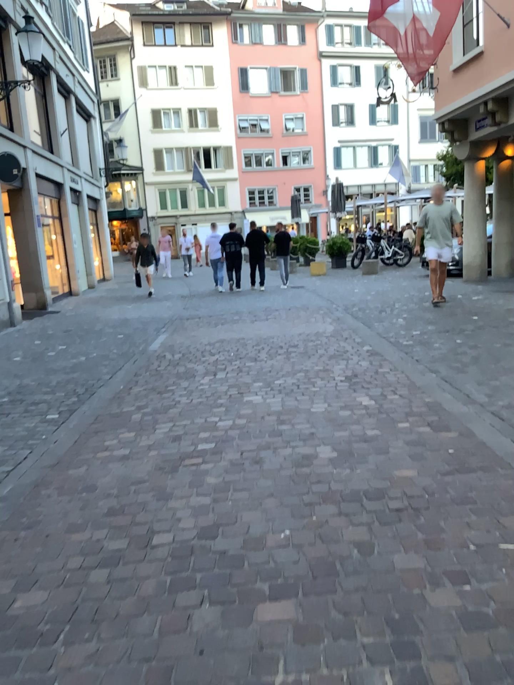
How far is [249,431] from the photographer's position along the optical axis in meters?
3.70

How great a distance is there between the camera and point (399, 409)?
3.91 metres

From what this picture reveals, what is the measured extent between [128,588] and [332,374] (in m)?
3.10

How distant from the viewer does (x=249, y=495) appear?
2779 mm

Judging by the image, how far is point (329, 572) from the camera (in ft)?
6.83

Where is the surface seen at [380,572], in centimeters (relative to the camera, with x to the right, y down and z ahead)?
(45, 86, 205)

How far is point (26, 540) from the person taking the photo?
2.59 m

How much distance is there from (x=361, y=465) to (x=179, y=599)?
52.1 inches

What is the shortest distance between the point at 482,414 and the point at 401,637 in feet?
7.64

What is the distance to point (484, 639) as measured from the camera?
1.69 m

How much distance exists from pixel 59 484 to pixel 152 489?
0.62m

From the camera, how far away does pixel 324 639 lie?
1735mm

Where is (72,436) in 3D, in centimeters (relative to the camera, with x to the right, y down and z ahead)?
(-128, 71, 399)

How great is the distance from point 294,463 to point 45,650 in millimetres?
1609

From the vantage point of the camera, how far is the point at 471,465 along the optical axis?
294 cm

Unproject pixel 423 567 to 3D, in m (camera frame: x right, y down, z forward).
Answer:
(0.60, 0.84, 2.06)

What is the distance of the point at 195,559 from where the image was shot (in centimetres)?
225
